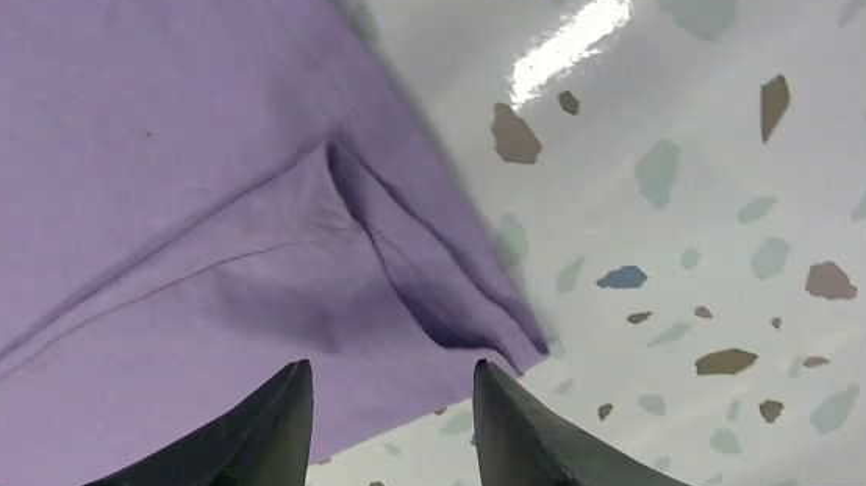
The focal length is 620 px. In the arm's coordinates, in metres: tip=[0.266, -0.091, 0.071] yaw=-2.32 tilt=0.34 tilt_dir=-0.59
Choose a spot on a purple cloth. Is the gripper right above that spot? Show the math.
Purple cloth: pixel (163, 188)
Spot straight below the gripper: (404, 254)
Gap right in the picture ≈ -0.076 m
Gap up in the picture ≈ 0.022 m
Picture right, in the arm's axes = (cos(yaw), sin(yaw)) = (cos(-2.32), sin(-2.32)) = (-0.681, -0.732)
Picture up, in the arm's axes = (-sin(yaw), cos(yaw)) = (0.732, -0.681)
Move = gap right × picture right + gap up × picture up = -0.076 × (-0.681, -0.732) + 0.022 × (0.732, -0.681) = (0.068, 0.041) m
Target = tip + move = (0.266, -0.091) + (0.068, 0.041) = (0.334, -0.050) m
Length of the move = √(0.068² + 0.041²) = 0.079 m
Lined up (within 0.02 m)? 0.079 ≥ 0.02, so no
